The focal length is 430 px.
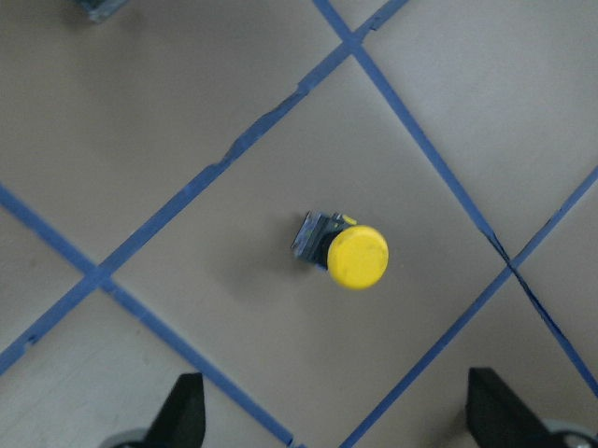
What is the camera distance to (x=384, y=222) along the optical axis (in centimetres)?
33.8

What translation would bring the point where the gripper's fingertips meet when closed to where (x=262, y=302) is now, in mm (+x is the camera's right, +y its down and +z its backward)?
(-40, 0, -156)

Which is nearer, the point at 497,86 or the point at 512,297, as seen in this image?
the point at 497,86

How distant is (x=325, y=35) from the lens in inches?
11.84

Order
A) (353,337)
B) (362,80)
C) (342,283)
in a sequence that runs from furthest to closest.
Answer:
(353,337)
(362,80)
(342,283)

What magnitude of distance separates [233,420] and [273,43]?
0.272m

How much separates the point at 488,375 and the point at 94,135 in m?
0.247

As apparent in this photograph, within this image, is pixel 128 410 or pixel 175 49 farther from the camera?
pixel 128 410

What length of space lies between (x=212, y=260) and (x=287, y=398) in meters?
0.125

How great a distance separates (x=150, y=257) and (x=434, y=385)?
0.863 feet

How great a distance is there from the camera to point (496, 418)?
0.407 feet

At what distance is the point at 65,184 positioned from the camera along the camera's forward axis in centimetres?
26.4

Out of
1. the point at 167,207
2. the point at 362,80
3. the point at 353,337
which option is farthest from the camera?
the point at 353,337

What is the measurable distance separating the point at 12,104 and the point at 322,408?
0.986 feet

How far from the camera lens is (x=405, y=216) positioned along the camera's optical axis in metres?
0.343

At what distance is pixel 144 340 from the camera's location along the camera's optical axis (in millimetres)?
294

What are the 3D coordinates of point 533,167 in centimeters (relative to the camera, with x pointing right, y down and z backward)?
(20.2, -4.9, -37.7)

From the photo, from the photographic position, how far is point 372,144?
1.066 ft

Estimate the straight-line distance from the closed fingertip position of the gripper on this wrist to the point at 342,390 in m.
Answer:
0.206

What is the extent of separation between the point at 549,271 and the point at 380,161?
8.11 inches

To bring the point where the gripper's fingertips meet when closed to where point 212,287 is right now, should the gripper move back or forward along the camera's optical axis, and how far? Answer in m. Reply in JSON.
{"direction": "forward", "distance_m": 0.143}

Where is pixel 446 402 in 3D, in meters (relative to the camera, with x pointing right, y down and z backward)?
(0.129, 0.159, -0.387)

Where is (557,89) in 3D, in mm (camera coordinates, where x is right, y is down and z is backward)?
(221, -116, -373)

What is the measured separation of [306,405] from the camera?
34.2 cm

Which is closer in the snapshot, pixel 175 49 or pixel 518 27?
pixel 175 49

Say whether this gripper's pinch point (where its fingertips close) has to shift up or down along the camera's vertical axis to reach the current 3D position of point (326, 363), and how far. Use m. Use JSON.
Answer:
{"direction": "down", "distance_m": 0.052}

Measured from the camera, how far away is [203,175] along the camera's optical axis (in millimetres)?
289
